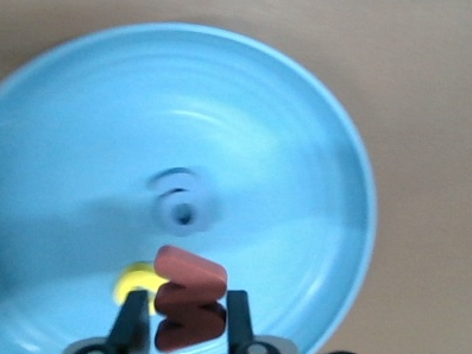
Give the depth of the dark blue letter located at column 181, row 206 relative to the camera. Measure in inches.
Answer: 8.7 in
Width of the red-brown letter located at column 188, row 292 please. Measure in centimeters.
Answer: 2.1 cm
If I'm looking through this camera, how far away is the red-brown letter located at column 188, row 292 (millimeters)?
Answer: 145 mm
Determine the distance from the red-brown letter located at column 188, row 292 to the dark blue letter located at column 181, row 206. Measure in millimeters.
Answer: 79 mm
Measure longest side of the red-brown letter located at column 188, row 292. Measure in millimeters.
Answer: 31 mm
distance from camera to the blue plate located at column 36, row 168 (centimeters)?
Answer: 20.5 cm
